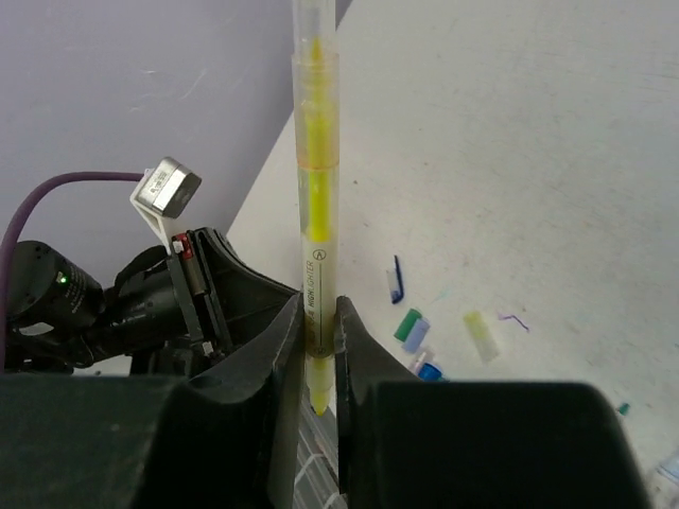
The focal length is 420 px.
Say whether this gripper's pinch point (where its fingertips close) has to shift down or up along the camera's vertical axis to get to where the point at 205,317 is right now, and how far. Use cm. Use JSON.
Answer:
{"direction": "down", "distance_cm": 2.7}

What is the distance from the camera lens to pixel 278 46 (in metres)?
0.681

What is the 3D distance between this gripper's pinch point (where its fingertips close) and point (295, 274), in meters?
0.407

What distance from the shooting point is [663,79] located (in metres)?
0.288

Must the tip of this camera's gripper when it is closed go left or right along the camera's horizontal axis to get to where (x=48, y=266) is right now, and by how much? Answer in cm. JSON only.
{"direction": "left", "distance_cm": 18.2}

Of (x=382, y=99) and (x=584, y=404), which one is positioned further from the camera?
(x=382, y=99)

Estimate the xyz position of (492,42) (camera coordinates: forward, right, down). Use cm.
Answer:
(41.3, 15.4, -21.9)

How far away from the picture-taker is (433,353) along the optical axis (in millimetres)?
363

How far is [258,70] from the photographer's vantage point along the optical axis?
68.6 cm

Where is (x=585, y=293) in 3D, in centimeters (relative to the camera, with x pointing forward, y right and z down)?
(28.7, 17.1, 2.3)

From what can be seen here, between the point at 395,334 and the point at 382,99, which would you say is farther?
the point at 382,99

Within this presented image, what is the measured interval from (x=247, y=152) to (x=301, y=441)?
19.68 inches

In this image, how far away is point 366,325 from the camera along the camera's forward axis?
0.432 meters

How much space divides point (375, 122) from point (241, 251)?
1.016 feet

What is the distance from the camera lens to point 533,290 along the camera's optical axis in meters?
0.314

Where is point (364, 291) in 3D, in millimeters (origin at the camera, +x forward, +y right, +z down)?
(448, 26, 33)

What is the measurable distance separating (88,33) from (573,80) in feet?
1.964

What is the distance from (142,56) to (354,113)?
0.326 metres

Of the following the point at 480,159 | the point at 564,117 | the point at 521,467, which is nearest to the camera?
the point at 521,467

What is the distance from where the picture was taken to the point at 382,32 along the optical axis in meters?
0.564

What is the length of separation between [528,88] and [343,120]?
26.6cm

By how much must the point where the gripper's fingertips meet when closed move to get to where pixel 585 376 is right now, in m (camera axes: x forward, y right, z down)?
(0.123, 0.169, 0.060)

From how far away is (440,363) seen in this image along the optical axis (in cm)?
35.4

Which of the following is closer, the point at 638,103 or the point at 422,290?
the point at 638,103

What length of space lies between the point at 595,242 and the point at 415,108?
258mm

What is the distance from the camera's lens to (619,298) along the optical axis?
271 mm

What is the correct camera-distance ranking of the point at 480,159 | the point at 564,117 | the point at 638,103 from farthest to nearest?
the point at 480,159 → the point at 564,117 → the point at 638,103
